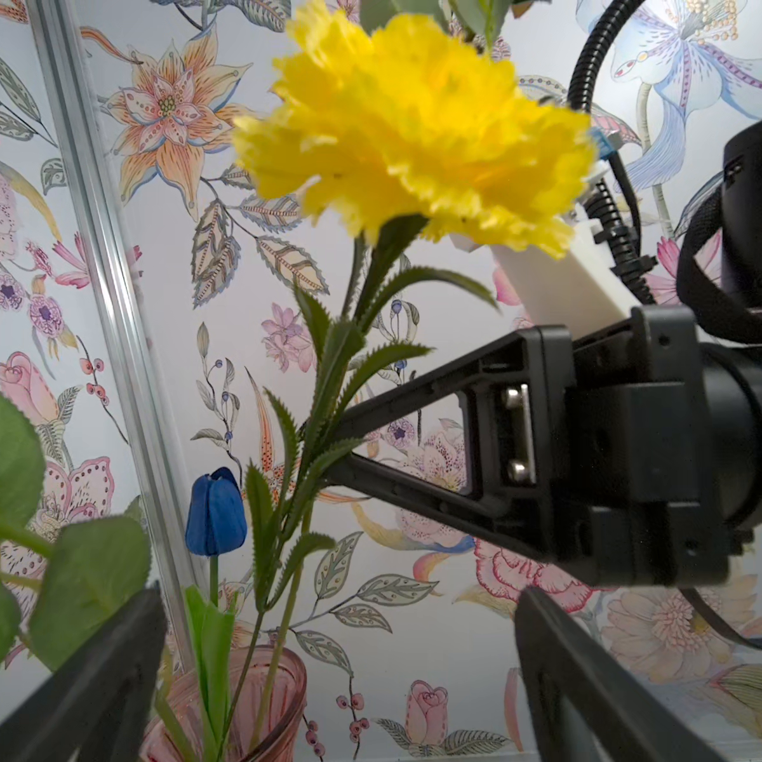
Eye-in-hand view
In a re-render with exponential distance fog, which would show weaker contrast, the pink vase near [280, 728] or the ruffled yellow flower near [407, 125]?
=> the pink vase
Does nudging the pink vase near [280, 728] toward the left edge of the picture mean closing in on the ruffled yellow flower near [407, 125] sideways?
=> no
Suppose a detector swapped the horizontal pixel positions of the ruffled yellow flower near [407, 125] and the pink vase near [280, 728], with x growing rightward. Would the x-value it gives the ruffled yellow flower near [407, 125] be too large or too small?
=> too small
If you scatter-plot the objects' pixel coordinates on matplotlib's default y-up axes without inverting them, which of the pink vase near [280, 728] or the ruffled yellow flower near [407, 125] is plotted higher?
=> the pink vase
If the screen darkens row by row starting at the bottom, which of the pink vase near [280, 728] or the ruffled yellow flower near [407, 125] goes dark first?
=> the pink vase
